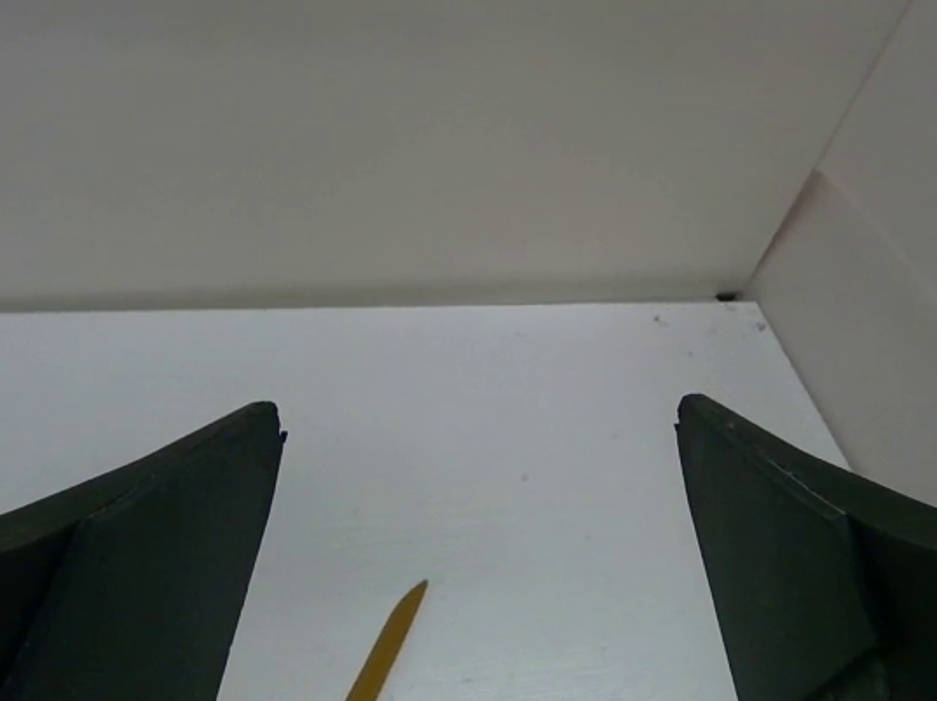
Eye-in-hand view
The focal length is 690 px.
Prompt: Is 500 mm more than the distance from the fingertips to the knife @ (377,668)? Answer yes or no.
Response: yes

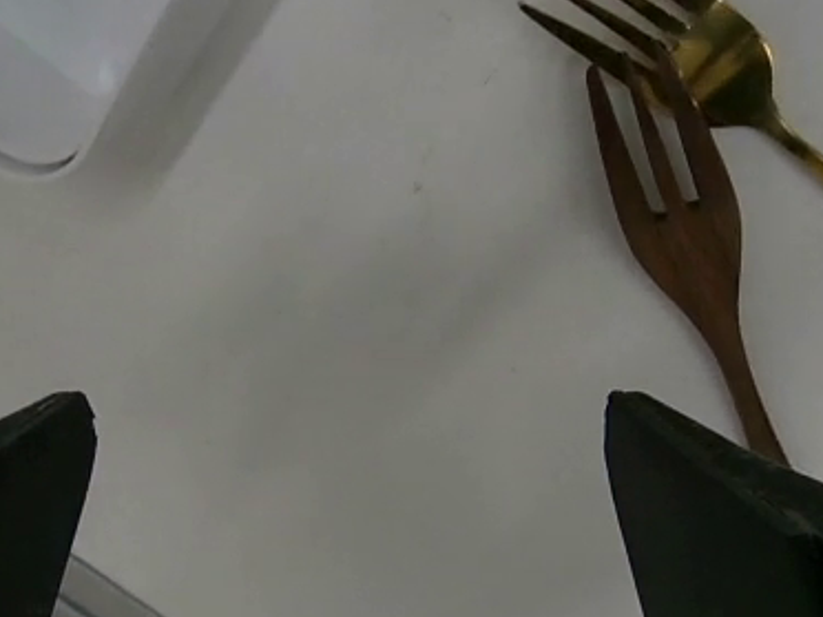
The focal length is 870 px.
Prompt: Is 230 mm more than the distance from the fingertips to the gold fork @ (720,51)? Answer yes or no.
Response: yes

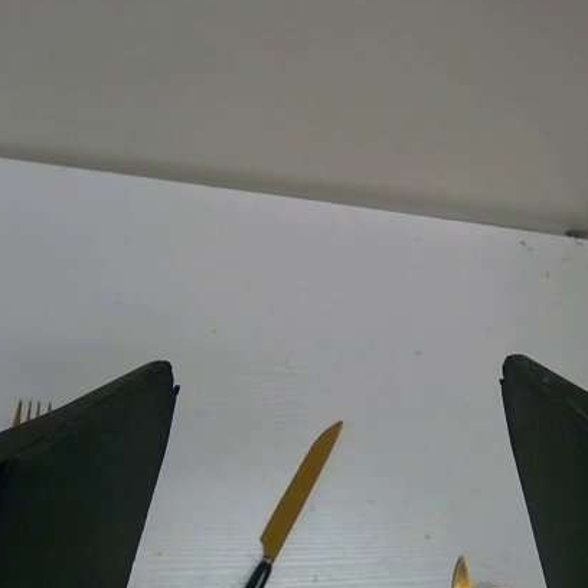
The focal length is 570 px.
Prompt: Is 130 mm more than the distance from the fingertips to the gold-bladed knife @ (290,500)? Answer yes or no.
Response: no

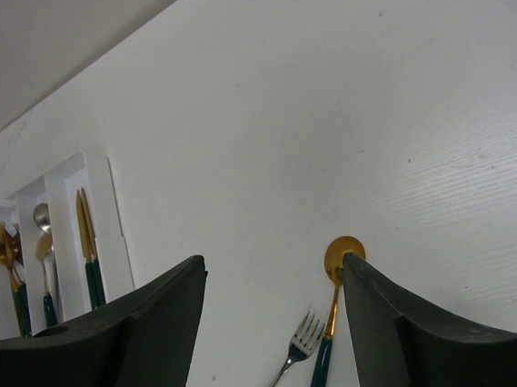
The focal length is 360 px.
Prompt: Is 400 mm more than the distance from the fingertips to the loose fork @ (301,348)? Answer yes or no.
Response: yes

